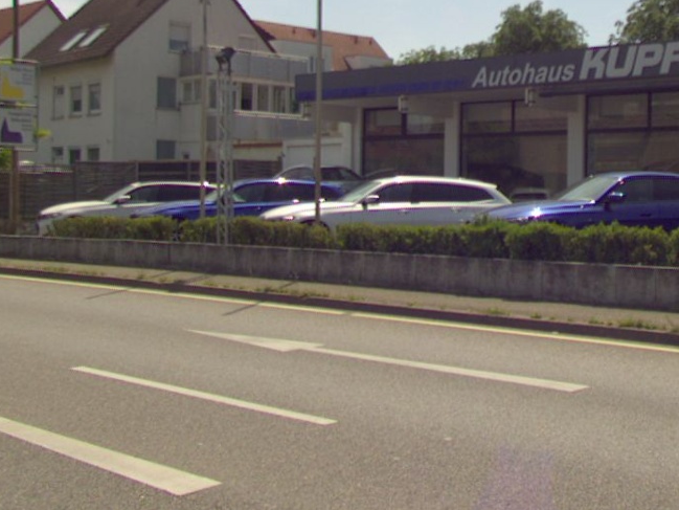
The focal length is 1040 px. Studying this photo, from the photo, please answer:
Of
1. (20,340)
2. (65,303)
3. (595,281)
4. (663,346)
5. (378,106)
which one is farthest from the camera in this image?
(378,106)

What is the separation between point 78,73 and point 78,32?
14.3 feet

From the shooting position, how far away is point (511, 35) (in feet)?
178

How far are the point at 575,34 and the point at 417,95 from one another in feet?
100

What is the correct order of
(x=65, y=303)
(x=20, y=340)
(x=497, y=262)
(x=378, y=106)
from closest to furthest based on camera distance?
(x=20, y=340) < (x=497, y=262) < (x=65, y=303) < (x=378, y=106)

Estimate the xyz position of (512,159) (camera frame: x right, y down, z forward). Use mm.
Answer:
(6103, -3255, 36340)

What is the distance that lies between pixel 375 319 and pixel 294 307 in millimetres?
1622

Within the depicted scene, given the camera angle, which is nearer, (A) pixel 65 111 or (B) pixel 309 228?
(B) pixel 309 228

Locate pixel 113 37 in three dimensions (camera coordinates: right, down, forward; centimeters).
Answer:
(-1018, -962, 4782)

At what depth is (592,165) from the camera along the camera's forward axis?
25.7 meters

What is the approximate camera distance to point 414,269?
1342 cm

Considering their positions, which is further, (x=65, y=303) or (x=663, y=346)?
(x=65, y=303)

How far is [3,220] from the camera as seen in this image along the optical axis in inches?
1070

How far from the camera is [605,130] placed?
25576 mm

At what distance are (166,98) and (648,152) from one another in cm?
2260

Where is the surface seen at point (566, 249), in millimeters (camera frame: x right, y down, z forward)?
(2652, -60, 12032)

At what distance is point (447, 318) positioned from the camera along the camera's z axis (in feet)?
36.7

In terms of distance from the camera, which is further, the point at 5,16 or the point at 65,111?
the point at 5,16

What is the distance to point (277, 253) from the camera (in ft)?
50.6

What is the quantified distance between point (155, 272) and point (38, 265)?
3.63 m

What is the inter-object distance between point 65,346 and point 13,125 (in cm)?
1332

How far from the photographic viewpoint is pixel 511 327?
1047 cm

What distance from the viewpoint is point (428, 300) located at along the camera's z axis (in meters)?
12.5
